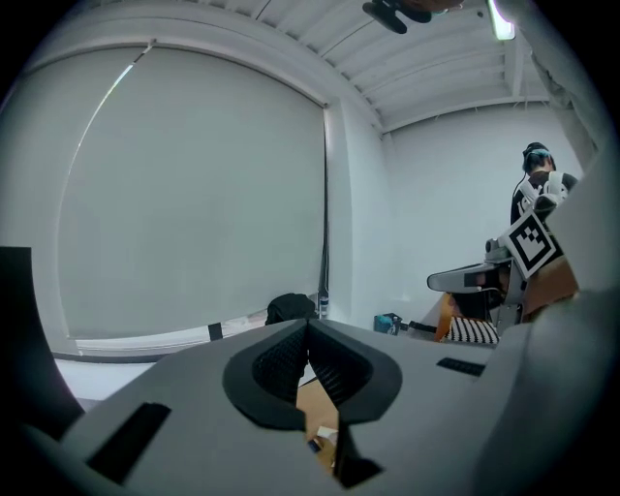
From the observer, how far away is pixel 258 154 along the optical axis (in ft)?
2.603

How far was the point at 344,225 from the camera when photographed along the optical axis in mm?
1113

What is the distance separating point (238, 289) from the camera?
76.1 centimetres

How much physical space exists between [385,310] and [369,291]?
0.624m

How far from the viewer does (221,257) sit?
0.694 m

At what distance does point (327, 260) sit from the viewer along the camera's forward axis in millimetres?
1239

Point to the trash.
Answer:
[325, 433]

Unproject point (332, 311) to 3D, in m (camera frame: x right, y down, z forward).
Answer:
(0.234, 0.540, 1.200)

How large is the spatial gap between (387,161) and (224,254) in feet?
7.225

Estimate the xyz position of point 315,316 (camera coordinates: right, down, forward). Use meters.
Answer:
(0.065, 0.459, 0.946)

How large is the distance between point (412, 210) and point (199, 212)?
2051 millimetres

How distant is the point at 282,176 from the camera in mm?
924

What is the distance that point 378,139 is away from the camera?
5.136 ft

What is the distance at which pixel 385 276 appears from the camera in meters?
1.481

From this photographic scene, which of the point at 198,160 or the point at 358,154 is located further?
the point at 358,154

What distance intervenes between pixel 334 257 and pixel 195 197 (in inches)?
40.61

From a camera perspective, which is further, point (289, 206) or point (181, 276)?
point (289, 206)

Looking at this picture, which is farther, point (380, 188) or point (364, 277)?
point (380, 188)
